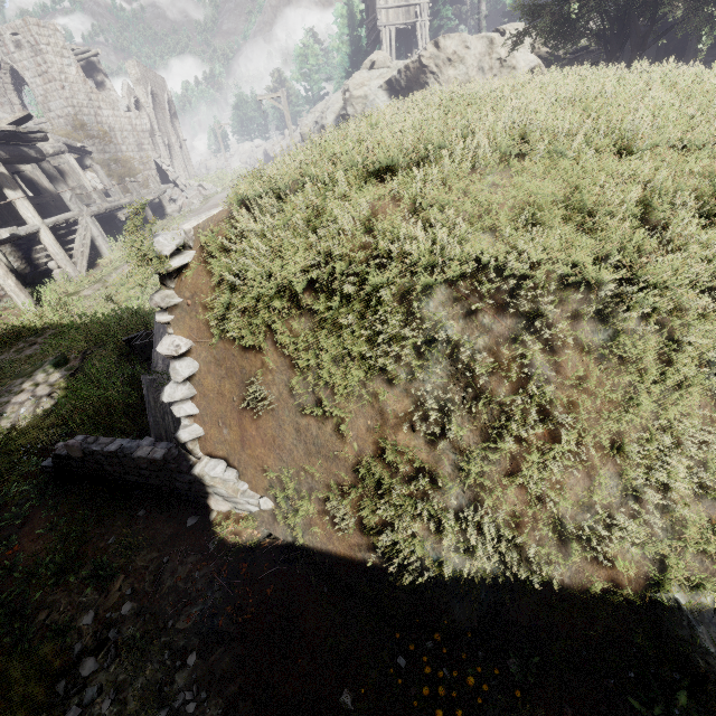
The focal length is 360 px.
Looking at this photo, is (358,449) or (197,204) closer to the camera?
(358,449)

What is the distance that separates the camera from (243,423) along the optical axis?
395cm

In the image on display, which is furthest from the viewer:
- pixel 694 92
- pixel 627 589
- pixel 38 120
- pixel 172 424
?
pixel 38 120

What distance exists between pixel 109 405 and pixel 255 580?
13.6 feet

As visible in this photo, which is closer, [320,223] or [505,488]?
[505,488]

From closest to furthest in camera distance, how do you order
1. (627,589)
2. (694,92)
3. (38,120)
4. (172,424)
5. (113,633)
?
(627,589)
(694,92)
(113,633)
(172,424)
(38,120)

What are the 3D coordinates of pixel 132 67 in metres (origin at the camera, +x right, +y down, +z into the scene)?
(-17.91, -23.06, 28.44)

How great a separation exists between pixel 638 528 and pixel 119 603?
475 centimetres

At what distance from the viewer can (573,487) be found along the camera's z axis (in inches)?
104

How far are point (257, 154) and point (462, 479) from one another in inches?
2855

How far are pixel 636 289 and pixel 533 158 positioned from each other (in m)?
1.31

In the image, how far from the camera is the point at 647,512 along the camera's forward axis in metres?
2.51

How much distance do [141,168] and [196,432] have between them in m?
30.1

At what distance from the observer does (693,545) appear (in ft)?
7.73

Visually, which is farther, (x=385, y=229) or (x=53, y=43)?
(x=53, y=43)

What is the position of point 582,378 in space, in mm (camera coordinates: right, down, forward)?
(1642, 152, 2621)

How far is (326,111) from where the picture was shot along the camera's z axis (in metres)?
24.9

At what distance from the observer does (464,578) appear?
2.88m

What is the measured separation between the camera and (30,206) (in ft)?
38.5

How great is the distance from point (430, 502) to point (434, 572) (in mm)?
642

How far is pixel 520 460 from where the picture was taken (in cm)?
276

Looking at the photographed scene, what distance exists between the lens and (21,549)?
439 cm

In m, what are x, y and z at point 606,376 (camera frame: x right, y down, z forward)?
(1.79, 0.13, 2.57)
